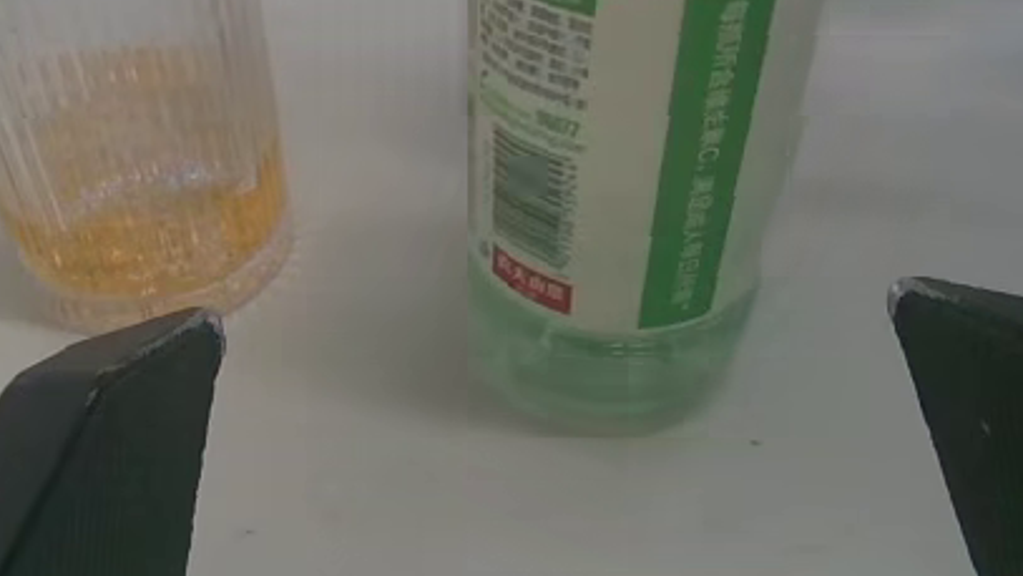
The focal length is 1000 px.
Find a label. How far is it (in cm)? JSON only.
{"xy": [637, 61], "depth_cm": 15.6}
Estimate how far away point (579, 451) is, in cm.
20.1
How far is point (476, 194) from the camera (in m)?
0.197
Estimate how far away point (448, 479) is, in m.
0.198
